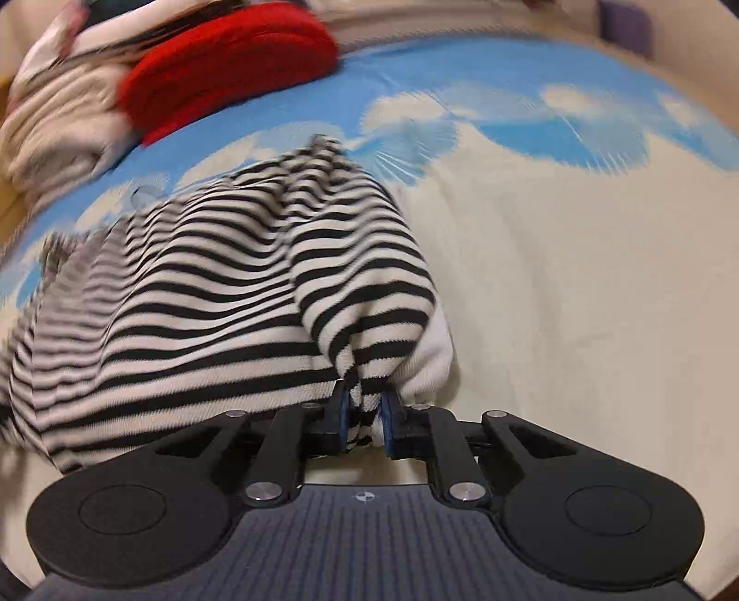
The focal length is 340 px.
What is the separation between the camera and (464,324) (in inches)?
8.41

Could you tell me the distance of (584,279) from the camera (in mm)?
215

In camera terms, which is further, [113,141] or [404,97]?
[113,141]

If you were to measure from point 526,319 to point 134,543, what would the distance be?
22.2cm

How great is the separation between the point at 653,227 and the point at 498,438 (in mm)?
296

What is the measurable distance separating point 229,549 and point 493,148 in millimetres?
412

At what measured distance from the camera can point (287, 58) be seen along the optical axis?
648 millimetres

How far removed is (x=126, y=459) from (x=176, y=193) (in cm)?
50.7

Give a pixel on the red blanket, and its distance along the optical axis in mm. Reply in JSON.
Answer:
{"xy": [230, 61], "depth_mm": 619}

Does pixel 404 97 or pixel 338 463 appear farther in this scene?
pixel 404 97

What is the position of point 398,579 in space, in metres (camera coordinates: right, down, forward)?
(0.004, 0.038, 0.038)

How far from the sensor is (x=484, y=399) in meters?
0.181

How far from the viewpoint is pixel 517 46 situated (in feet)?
2.345

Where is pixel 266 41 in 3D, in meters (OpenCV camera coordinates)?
(-0.234, -0.618, 0.596)

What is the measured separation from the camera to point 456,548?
0.140ft

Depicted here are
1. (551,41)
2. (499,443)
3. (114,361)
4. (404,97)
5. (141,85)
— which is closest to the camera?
(499,443)

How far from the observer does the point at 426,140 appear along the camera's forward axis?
380 mm

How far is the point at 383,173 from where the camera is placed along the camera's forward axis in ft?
1.148
